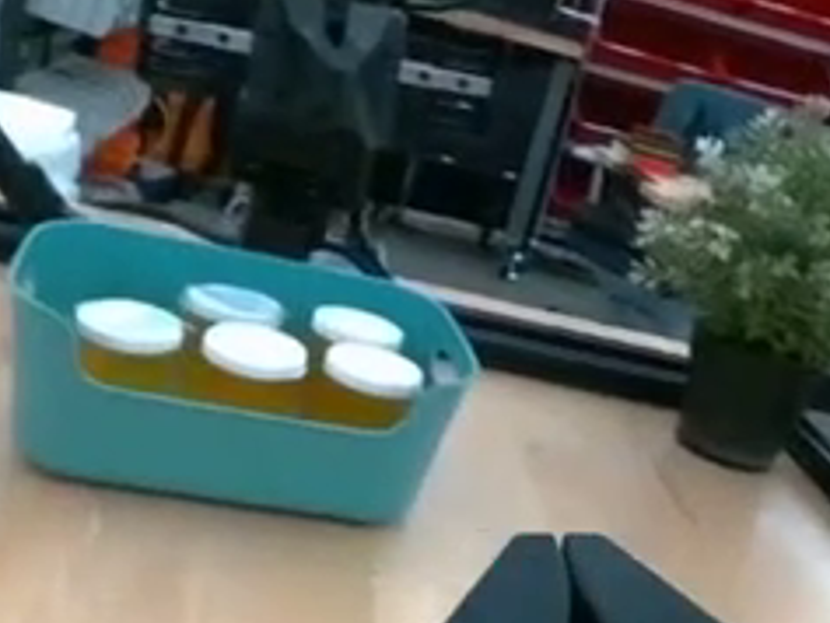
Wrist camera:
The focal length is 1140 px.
What would you say the width of the teal bin is?
I'd estimate 18.3 centimeters.
Estimate the distance between the camera and the teal bin.
46.7 centimeters, roughly.
